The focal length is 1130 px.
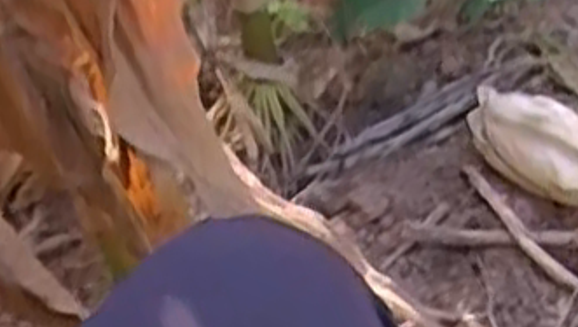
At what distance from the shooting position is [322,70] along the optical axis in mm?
1217

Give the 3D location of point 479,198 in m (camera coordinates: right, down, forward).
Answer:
(0.172, 0.032, 1.018)

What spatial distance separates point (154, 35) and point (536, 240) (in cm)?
43.1

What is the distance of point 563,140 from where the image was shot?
0.964m

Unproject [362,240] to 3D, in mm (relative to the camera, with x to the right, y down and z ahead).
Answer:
(67, 70, 1038)

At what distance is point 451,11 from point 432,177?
19.8 cm

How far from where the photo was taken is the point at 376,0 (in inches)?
44.04

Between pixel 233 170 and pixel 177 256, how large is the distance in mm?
279

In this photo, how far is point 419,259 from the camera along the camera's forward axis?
101.6cm

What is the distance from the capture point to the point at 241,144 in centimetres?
112.8

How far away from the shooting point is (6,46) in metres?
0.767

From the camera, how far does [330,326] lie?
43.8 centimetres

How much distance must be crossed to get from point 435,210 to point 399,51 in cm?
20.3

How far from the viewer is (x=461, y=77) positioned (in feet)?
3.723

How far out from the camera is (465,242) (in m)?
1.003

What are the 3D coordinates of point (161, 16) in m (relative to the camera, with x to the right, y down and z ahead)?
(-0.074, -0.086, 0.668)
